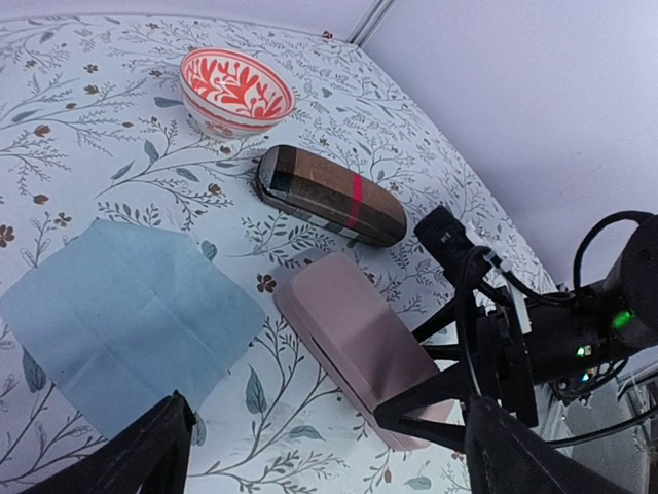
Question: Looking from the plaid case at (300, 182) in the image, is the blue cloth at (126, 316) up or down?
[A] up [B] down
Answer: [B] down

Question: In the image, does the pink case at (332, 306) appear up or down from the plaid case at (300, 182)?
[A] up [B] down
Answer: [B] down

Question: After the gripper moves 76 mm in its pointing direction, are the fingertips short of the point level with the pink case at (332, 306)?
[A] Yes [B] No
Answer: [A] Yes

